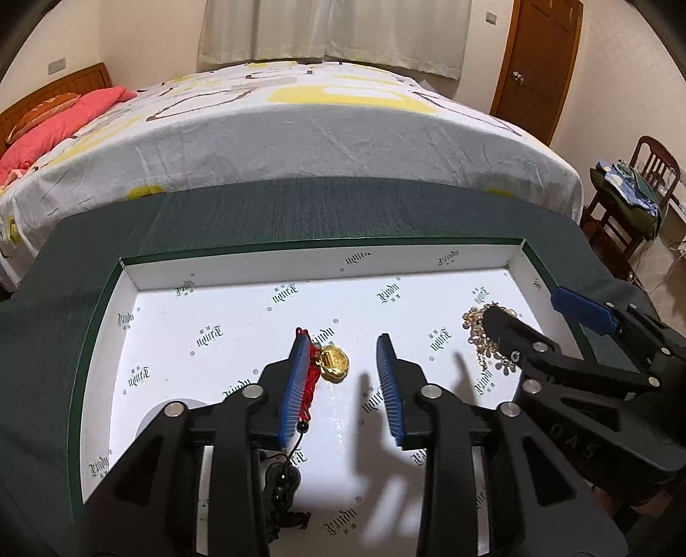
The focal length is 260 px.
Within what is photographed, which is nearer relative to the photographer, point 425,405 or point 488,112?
point 425,405

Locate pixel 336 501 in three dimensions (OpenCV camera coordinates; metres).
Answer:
(-0.004, 0.112, 0.096)

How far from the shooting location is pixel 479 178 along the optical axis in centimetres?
35.6

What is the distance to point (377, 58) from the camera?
45.67 inches

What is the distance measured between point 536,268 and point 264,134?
340 millimetres

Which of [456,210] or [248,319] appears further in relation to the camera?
[456,210]

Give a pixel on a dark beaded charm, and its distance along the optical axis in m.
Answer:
(281,480), 0.092 m

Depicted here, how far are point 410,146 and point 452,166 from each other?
7.2cm

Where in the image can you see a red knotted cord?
[310, 384]

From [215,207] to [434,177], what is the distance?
0.298 metres

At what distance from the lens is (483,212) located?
0.996 feet

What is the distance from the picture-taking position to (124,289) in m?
0.145

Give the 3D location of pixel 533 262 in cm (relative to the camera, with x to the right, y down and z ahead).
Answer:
(16.1, -1.2, 18.2)

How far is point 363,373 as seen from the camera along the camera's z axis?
146mm

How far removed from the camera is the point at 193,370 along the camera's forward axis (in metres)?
0.134

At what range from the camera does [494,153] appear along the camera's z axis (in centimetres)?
33.2

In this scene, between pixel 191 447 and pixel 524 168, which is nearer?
pixel 191 447

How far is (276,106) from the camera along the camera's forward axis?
0.287m

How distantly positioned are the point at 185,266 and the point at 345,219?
162 mm
